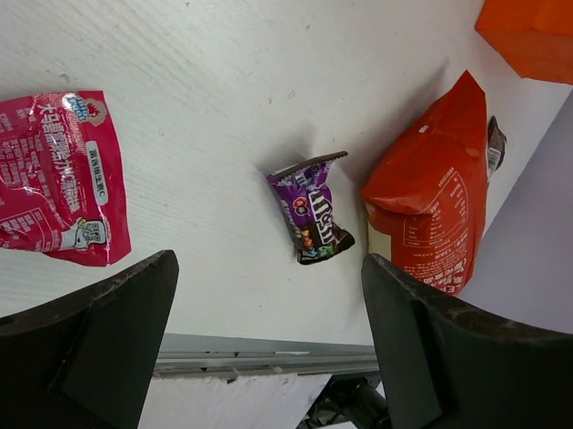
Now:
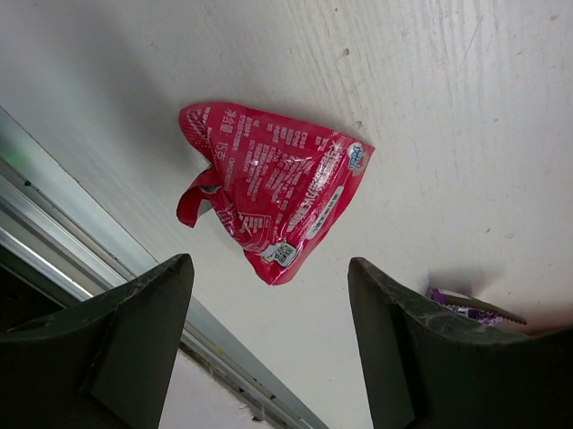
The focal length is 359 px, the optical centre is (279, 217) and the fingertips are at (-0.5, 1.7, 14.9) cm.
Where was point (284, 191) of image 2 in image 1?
[34, 178]
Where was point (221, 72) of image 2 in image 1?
out of view
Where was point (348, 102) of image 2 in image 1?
[33, 62]
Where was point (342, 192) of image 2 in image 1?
[97, 145]
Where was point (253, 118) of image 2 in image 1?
out of view
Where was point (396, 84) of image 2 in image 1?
[63, 20]
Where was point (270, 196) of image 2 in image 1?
[22, 191]
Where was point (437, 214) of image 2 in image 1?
[215, 113]
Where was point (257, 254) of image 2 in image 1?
[61, 248]
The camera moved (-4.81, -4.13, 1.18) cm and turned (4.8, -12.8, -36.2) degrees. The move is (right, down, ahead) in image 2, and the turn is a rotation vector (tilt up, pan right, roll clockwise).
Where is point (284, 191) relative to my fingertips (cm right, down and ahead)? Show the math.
In image 1: (34, 178)
Lens distortion: small
With the camera's turn undone = (34, 178) rotated by (-4.8, 12.8, 36.2) degrees = (187, 111)
Shift in x = 187 - 284 = -97 px
Pixels from centre = 187 - 279 = -92 px
Depth = (focal length × move right - pixels from centre × move ahead) / shift = (359 × (-4.81) - (-92) × 1.18) / (-97) = (-1726.79 - (-108.56)) / (-97) = -1618.23 / (-97) = 16.7 cm
Right of the camera = (x - centre x) × depth / focal length = (284 - 279) × 16.7 / 359 = 0.2 cm
Down from the camera = (y - centre y) × depth / focal length = (191 - 217) × 16.7 / 359 = -1.2 cm
Offset = (right, down, depth) - fingertips = (0.2, -1.2, 16.7) - (-0.5, 1.7, 14.9) = (0.7, -2.9, 1.8) cm
Would the fingertips close on that exact spot? no
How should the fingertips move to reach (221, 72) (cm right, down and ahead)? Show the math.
In image 1: out of view, so can't triangulate
Depth ≈ 14.8 cm
Right of the camera = (x - centre x) × depth / focal length = (221 - 279) × 14.8 / 359 = -2.4 cm
Down from the camera = (y - centre y) × depth / focal length = (72 - 217) × 14.8 / 359 = -6.0 cm
Offset = (right, down, depth) - fingertips = (-2.4, -6.0, 14.8) - (-0.5, 1.7, 14.9) = (-1.9, -7.7, -0.1) cm
Would the fingertips close on that exact spot? no
